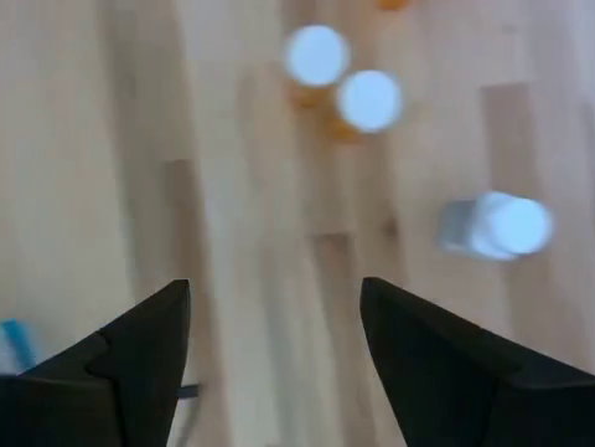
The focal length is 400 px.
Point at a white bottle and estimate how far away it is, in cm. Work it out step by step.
Position in the image: (497, 227)
Edge pixels: (443, 219), (552, 232)
Size in pixels = sqrt((552 - 443)^2 + (232 - 219)^2) = 110 px
Physical size: about 8.2 cm
Depth = focal length * physical size / size in pixels = 400 * 8.2 / 110 = 29.8 cm
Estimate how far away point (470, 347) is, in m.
0.07
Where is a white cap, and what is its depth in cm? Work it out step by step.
Position in the image: (317, 50)
Edge pixels: (284, 55), (348, 55)
Size in pixels = 348 - 284 = 64 px
Physical size: about 4.9 cm
Depth = focal length * physical size / size in pixels = 400 * 4.9 / 64 = 30.6 cm
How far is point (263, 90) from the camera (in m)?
0.37
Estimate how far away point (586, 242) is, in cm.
36.0
